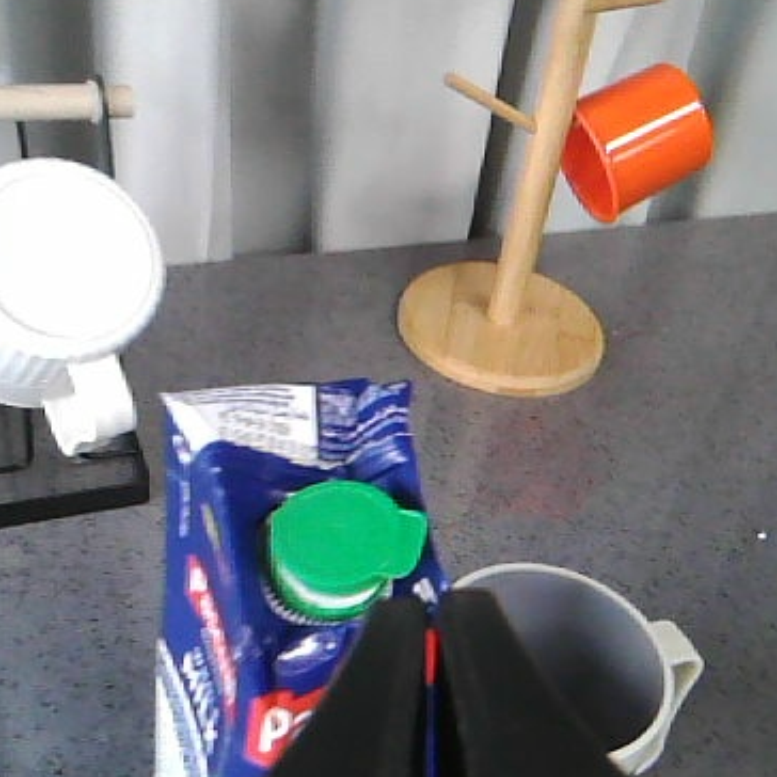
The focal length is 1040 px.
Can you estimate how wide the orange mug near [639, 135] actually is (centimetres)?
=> 8.6 cm
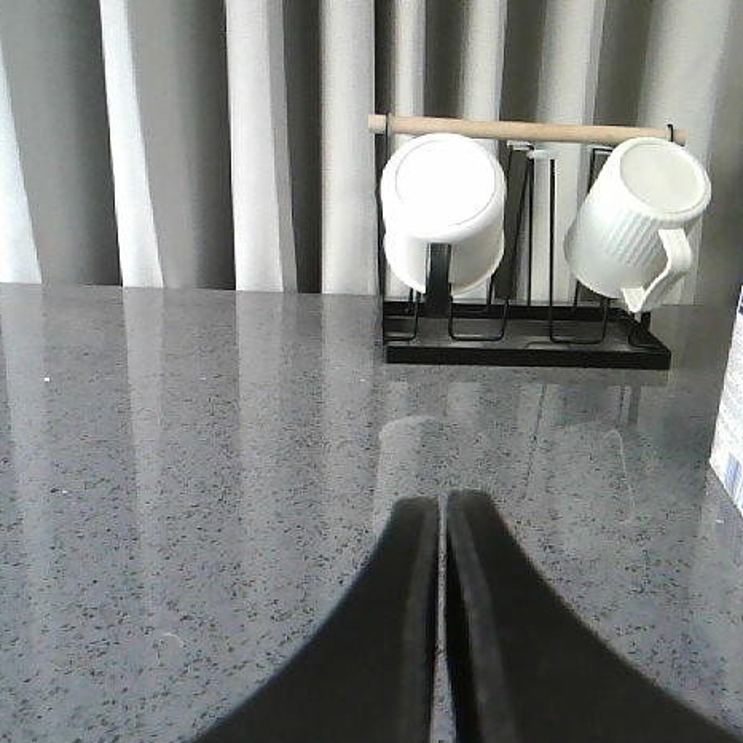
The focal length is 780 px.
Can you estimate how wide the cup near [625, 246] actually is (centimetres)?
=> 8.2 cm
